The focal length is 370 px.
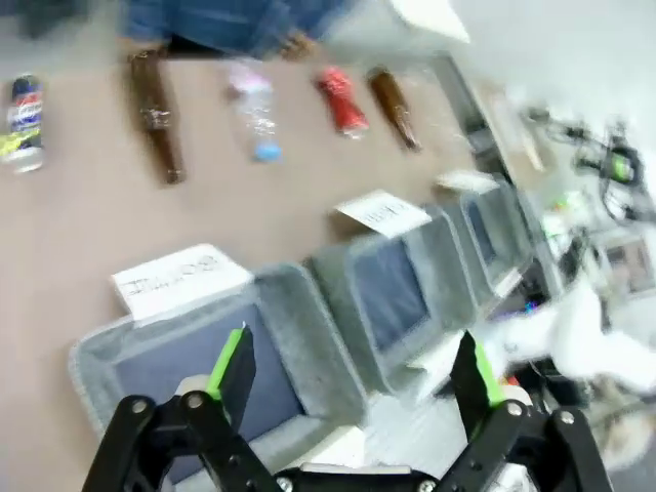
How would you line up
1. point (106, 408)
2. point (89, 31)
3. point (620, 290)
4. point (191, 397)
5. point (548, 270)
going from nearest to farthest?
point (191, 397) → point (106, 408) → point (89, 31) → point (548, 270) → point (620, 290)

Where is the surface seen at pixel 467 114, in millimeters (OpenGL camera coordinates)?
(1211, 1196, -2943)

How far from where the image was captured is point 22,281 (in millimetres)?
310

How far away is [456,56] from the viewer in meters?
2.71

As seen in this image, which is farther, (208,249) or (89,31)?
(89,31)

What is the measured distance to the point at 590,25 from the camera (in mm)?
1826

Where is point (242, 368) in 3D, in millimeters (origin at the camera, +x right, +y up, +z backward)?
(-31, -42, -127)

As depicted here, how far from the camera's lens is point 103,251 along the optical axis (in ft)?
1.25

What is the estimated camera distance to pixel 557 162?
7.163 ft

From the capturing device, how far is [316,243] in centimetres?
58.3

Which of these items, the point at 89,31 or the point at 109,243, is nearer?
the point at 109,243

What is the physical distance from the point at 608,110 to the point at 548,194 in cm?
118.3

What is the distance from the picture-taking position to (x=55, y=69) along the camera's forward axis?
43.99 inches

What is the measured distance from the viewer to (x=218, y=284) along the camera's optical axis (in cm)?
37.6

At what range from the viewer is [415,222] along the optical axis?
1.887 ft

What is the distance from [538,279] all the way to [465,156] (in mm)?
1571

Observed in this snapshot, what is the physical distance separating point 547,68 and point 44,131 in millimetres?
3103

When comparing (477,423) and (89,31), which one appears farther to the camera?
(89,31)

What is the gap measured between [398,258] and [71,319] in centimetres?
54.2

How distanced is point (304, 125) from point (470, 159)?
0.60m

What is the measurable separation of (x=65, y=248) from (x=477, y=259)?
0.70m

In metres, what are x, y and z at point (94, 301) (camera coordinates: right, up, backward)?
(-0.265, -0.057, -0.362)

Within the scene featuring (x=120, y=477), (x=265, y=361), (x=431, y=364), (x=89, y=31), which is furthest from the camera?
(x=89, y=31)
